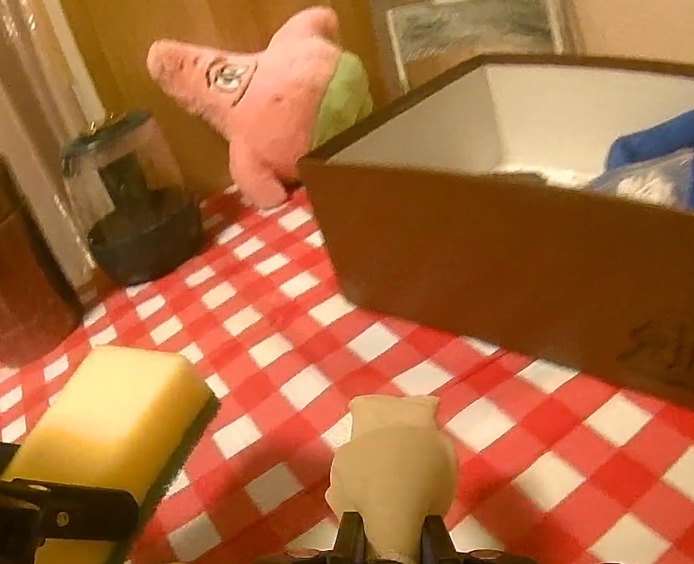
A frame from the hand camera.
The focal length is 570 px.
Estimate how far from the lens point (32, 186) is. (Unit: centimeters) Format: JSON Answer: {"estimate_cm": 129.3}
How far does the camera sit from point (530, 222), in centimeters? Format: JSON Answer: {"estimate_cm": 26.9}
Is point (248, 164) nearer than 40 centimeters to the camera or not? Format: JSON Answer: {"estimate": false}
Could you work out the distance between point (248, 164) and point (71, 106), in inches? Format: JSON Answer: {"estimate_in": 36.2}
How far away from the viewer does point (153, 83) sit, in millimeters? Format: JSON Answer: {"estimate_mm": 607}
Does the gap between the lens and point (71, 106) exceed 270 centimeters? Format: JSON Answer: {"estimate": false}
